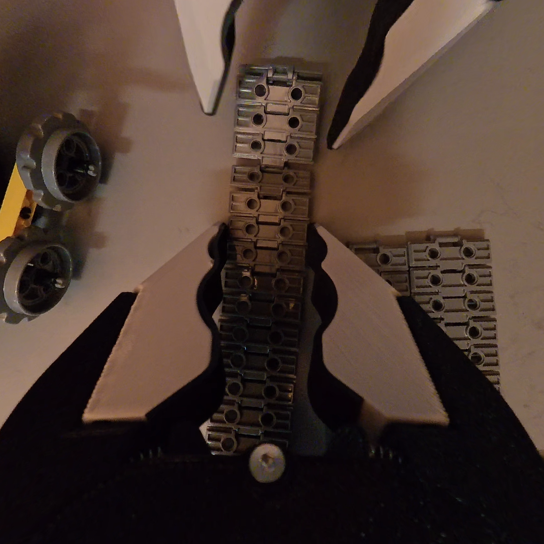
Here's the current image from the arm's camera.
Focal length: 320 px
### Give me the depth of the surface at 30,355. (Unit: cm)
15.1

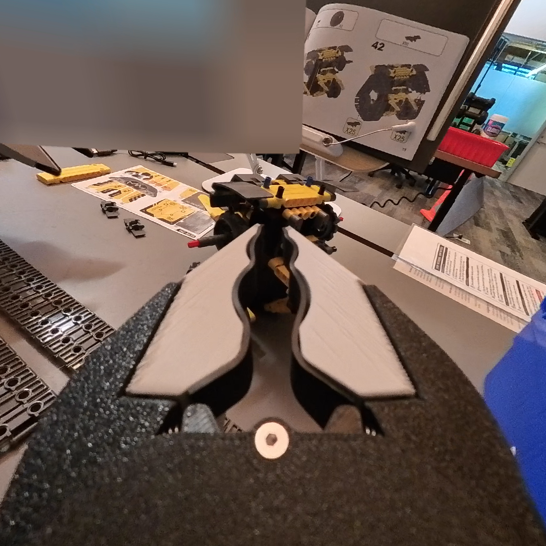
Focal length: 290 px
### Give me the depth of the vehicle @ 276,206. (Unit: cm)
21.3

